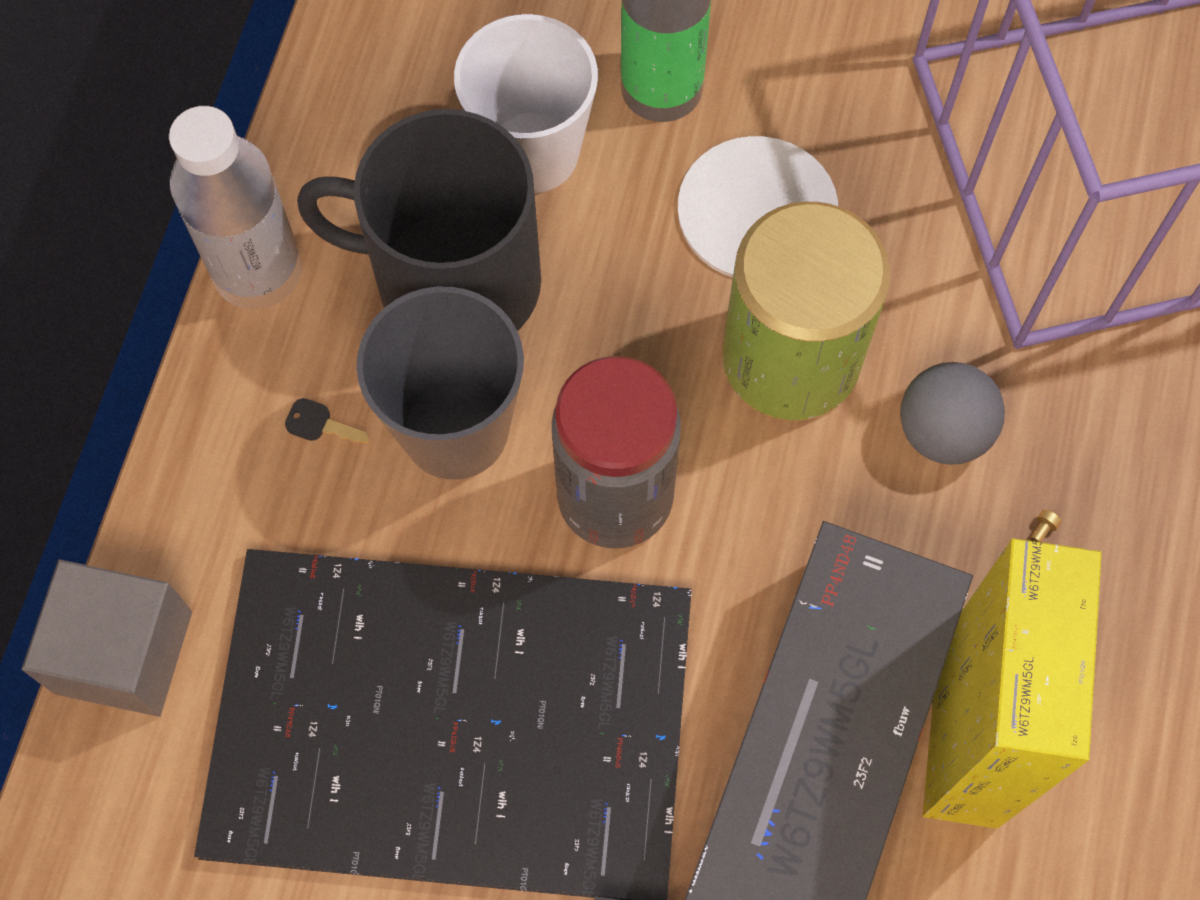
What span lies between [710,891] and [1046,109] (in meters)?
0.488

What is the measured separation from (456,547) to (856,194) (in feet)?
0.972

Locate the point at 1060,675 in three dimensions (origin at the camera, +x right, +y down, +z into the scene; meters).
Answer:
(0.183, 0.090, 0.706)

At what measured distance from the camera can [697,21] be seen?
0.918 metres

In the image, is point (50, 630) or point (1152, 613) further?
point (1152, 613)

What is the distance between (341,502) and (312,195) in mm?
158

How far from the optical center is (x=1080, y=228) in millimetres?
821

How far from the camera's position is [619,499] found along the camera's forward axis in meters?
0.833

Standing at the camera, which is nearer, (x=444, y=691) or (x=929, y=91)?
(x=444, y=691)

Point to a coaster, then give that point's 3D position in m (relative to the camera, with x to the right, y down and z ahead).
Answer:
[744, 193], at (0.079, -0.141, 0.978)

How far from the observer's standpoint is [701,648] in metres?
0.892

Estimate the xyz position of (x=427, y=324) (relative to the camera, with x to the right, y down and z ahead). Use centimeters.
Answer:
(-8.6, -6.3, 88.7)

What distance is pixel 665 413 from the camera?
0.808 metres

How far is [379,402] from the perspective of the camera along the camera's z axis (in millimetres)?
872

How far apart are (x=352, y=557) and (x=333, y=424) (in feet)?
0.241

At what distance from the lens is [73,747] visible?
2.875 ft

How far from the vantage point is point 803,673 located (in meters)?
0.814

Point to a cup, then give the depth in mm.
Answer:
(532, 89), 980 mm
